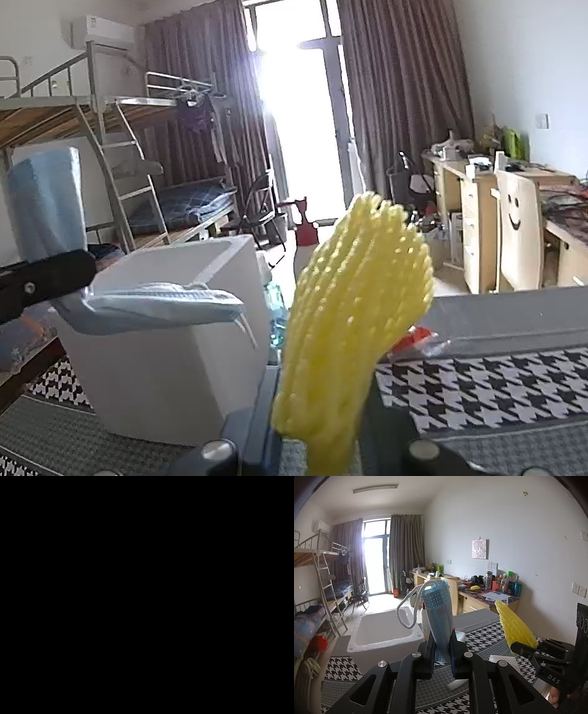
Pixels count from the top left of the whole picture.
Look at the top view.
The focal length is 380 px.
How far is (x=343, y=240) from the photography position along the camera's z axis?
0.128 metres

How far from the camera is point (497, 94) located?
2.523 meters

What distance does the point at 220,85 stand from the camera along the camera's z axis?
3718 mm

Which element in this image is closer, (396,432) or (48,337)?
(396,432)

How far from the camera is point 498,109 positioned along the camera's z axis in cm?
256.0

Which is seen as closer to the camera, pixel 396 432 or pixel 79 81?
pixel 396 432

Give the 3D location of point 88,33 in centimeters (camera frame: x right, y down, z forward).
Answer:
(-189.1, -193.9, 273.1)

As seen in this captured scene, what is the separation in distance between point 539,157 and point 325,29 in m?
2.625

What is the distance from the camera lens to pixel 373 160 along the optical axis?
366.0 cm

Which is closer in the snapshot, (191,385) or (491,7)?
(191,385)

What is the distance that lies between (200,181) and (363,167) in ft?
5.744

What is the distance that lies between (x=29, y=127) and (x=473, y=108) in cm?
359.6

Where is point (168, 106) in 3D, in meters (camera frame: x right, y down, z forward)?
(-0.989, -1.053, 2.741)

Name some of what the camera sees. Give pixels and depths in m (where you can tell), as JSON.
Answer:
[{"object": "mask", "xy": [46, 201], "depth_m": 0.138}, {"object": "yellow foam net sleeve", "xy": [348, 318]}, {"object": "foam box", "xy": [175, 349], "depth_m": 0.290}]

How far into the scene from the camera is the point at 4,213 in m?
2.064

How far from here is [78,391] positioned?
1.461 ft

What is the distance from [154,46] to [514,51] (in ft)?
11.859

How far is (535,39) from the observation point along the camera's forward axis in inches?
64.43
